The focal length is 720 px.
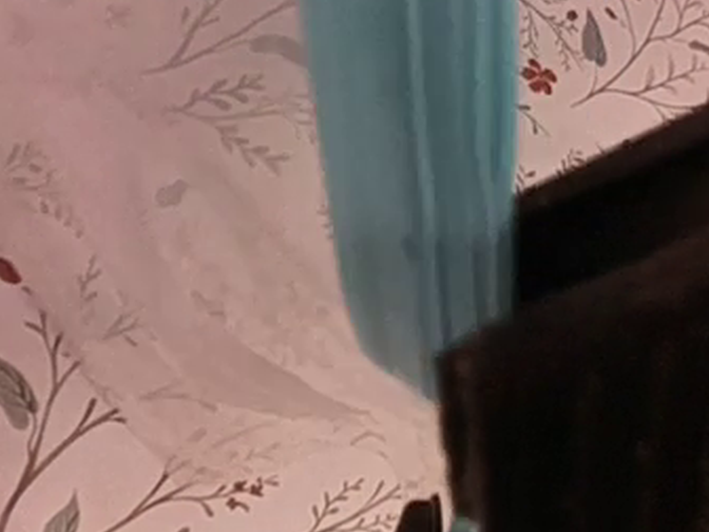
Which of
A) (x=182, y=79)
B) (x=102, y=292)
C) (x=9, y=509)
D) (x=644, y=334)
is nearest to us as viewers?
(x=644, y=334)

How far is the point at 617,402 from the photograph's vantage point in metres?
0.04

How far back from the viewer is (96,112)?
0.711 ft

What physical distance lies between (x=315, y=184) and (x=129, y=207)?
0.06 metres

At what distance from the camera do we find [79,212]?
20.9cm

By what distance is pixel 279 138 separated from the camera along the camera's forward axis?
0.24 metres

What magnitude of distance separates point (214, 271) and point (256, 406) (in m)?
0.04

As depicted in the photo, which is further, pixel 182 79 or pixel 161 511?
pixel 182 79

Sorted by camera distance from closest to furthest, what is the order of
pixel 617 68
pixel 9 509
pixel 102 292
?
pixel 9 509, pixel 102 292, pixel 617 68

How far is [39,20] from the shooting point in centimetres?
21.3

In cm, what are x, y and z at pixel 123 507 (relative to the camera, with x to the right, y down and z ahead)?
(-6.8, 7.1, 19.6)

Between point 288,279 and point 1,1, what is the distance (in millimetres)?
133

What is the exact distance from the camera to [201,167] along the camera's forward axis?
9.00 inches

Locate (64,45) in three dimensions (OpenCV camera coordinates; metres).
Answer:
(-0.097, -0.069, 0.215)

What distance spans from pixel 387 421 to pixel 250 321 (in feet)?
0.18

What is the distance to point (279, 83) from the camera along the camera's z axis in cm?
24.7

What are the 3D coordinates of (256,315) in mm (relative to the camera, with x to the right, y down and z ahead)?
(-31, 16, 227)

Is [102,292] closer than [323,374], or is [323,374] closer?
[102,292]

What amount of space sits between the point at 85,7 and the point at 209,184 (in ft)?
0.24

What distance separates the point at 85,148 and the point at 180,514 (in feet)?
0.37

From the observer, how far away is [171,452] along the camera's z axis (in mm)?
206

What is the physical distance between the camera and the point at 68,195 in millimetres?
208

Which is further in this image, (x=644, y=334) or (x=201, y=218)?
(x=201, y=218)
